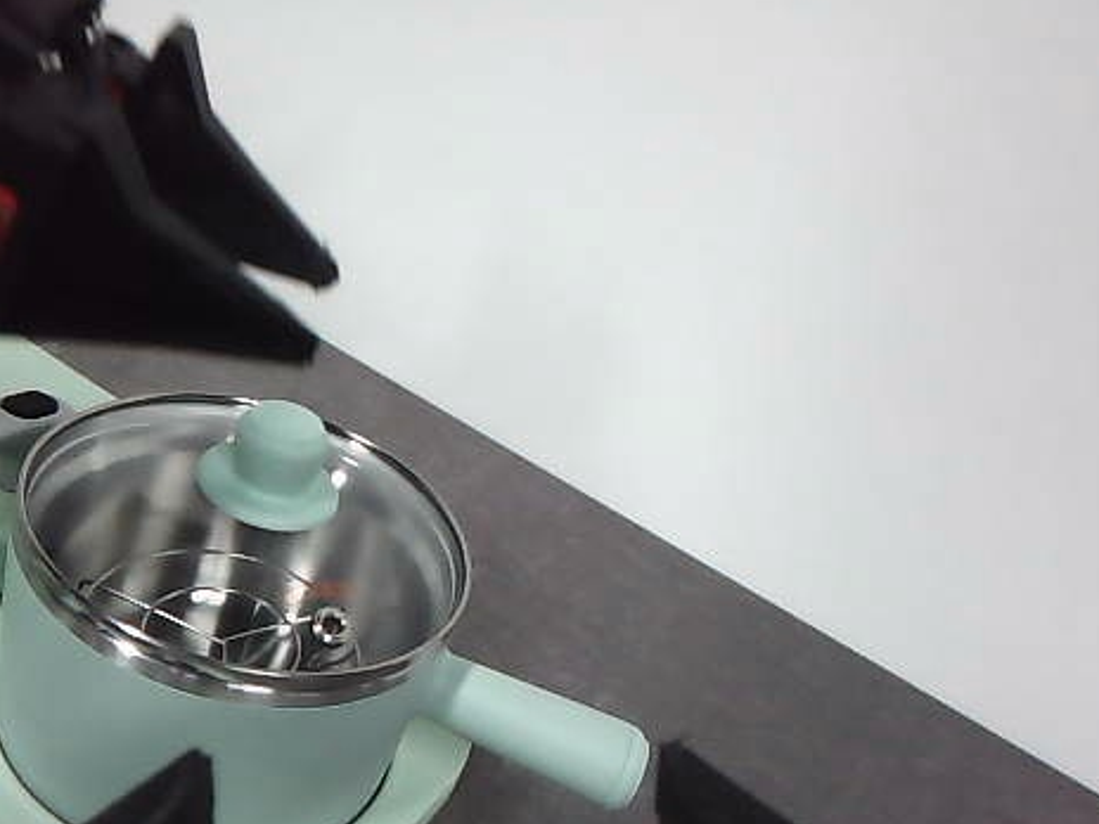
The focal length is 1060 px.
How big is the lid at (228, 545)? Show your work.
Physical span ≈ 15.4 cm
Opposite edges: (25, 520), (467, 575)
Span in the image = sqrt((467 - 25)^2 + (575 - 520)^2) = 445 px
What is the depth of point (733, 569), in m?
0.745
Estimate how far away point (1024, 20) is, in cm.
55.9
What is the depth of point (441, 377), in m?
0.805
